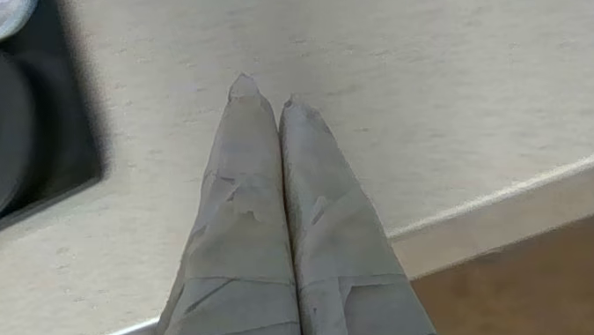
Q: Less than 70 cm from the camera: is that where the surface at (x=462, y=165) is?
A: Yes
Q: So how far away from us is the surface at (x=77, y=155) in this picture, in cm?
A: 36.9
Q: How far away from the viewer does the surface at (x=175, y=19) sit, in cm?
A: 37.6
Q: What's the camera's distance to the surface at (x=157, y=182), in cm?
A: 35.7
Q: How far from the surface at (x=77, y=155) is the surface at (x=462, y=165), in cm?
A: 24.3
